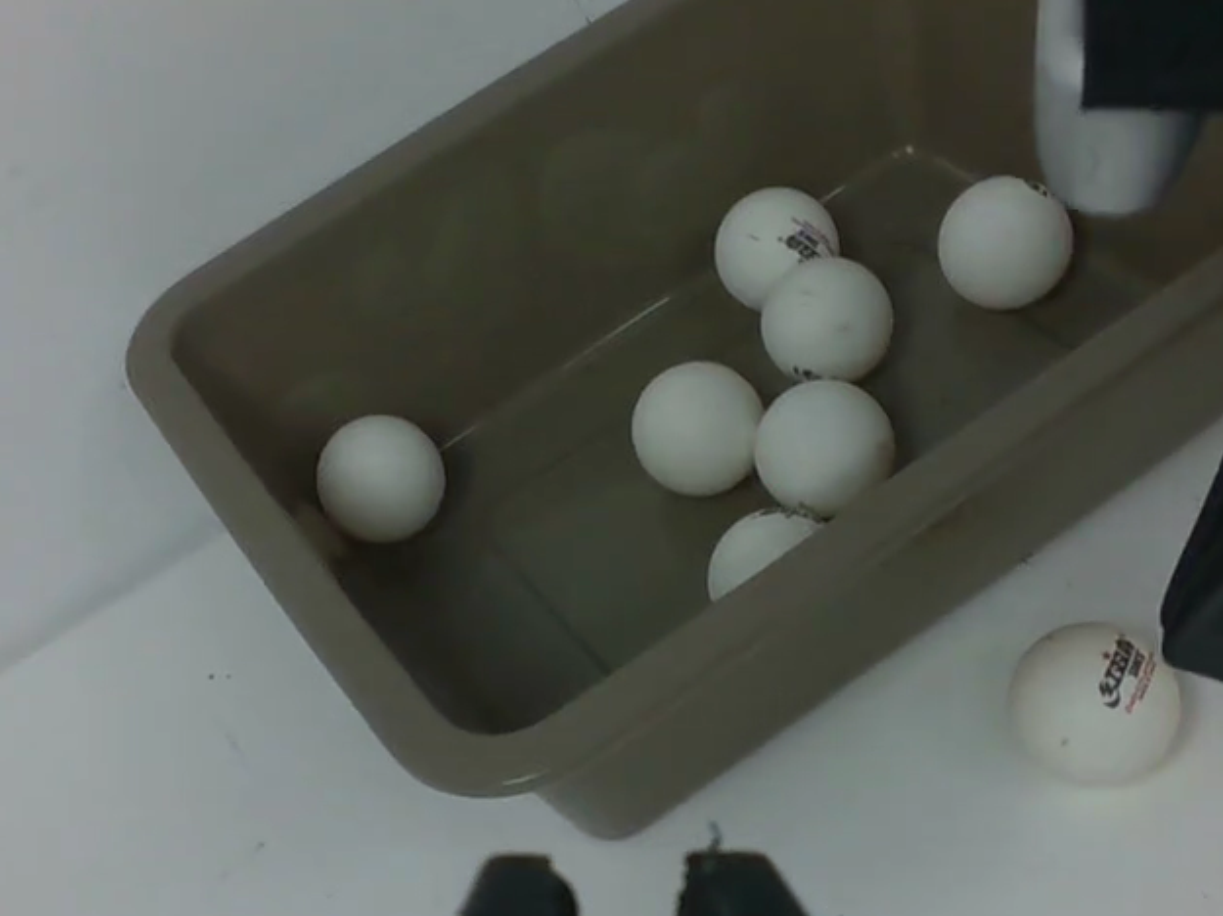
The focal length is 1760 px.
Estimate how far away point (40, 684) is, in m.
0.568
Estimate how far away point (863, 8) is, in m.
0.584
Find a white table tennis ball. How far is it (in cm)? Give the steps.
Location: (1094, 686)
Edges: (1010, 705), (1180, 705)
Apparent size = 1180 - 1010 = 170 px
Physical size ≈ 3.9 cm
Distance = focal length * physical size / apparent size = 1760 * 3.9 / 170 = 40.4 cm
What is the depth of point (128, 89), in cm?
48.8
